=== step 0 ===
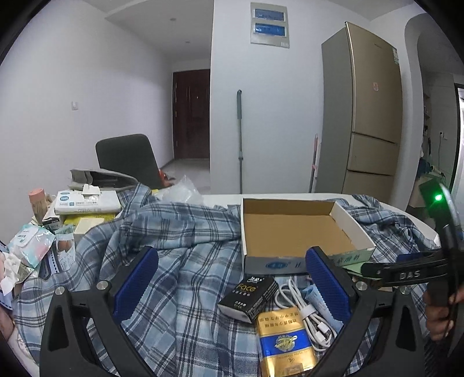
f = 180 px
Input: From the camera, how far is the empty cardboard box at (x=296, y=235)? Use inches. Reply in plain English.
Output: Looks like 13.3 inches.
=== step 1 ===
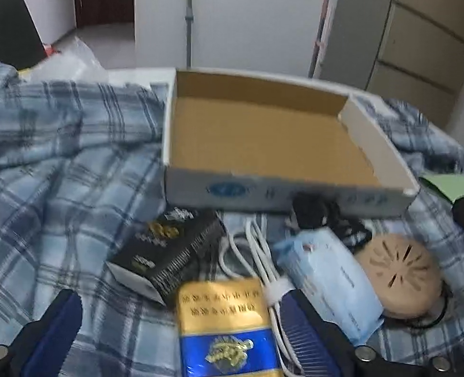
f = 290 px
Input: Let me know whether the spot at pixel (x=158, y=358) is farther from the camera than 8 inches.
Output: no
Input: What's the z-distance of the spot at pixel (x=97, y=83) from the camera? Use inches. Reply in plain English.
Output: About 11.4 inches from the camera.
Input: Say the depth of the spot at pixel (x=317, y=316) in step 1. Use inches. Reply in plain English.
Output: That's 3.5 inches.
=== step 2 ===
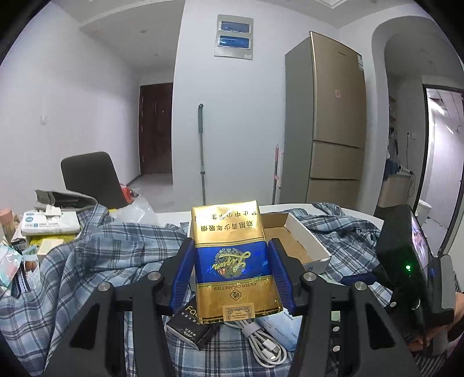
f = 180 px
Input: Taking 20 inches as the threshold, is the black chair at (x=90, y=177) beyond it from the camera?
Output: yes
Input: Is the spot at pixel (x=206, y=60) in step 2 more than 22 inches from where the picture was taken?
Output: yes
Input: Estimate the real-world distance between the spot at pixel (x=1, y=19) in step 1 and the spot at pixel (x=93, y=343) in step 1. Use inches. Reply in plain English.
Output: Estimated: 36.0 inches.
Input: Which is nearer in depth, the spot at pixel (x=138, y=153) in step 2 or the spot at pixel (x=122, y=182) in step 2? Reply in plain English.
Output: It's the spot at pixel (x=122, y=182) in step 2.
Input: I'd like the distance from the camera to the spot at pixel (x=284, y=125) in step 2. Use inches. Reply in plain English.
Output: Looks like 56.2 inches.
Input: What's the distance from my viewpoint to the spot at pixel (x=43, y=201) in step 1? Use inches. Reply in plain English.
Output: 7.6 inches from the camera.
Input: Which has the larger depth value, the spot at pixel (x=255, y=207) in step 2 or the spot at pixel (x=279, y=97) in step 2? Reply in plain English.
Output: Farther: the spot at pixel (x=279, y=97) in step 2
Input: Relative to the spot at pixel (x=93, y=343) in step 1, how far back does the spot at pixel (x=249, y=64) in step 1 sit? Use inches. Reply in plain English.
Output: The spot at pixel (x=249, y=64) in step 1 is 49.7 inches farther back.
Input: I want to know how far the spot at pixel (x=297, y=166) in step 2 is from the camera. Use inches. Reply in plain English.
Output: About 50.4 inches from the camera.
